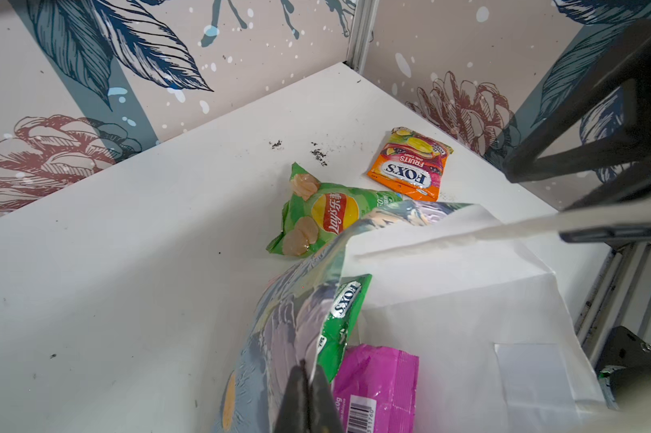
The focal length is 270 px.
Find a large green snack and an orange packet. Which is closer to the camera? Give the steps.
Large green snack: pixel (324, 207), depth ~ 41.7 cm
Orange packet: pixel (408, 169), depth ~ 52.2 cm
Depths: 41.7 < 52.2
Closer: large green snack
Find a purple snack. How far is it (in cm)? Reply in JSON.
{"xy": [375, 382], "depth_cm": 22.5}
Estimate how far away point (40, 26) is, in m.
0.357
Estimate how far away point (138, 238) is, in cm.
43.5
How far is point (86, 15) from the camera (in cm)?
37.9
